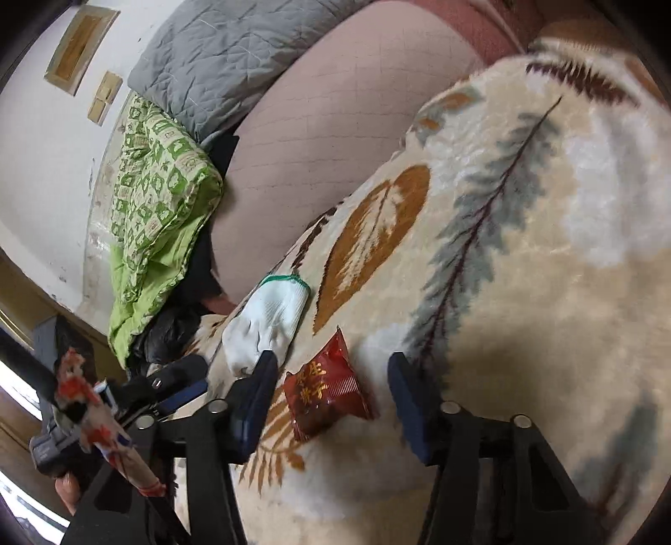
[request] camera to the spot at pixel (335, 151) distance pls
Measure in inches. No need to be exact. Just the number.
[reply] 12
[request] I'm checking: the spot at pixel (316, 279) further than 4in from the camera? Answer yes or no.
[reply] Yes
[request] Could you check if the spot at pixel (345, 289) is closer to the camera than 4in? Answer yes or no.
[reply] No
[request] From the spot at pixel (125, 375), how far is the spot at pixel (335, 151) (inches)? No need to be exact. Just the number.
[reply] 52
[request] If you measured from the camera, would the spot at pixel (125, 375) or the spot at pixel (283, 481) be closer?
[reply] spot at pixel (283, 481)
